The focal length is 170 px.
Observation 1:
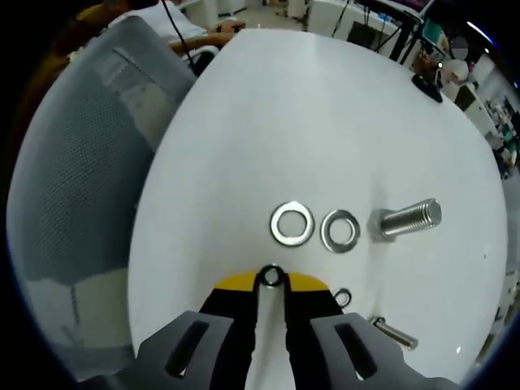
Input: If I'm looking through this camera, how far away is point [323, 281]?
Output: 4.7 in
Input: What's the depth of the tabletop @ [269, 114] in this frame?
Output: 6.5 in
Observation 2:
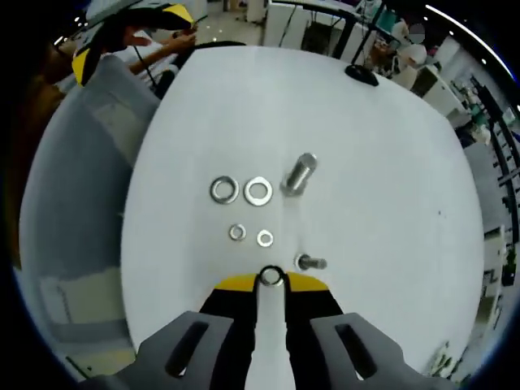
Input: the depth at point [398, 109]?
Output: 12.4 in
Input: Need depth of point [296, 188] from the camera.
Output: 7.7 in
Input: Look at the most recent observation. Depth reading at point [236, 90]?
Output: 10.3 in
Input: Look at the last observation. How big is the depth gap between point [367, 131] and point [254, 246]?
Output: 3.0 in
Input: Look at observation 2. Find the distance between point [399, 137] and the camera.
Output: 10.8 in
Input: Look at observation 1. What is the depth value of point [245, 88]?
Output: 7.1 in
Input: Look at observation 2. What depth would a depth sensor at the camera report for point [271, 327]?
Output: 6.3 in
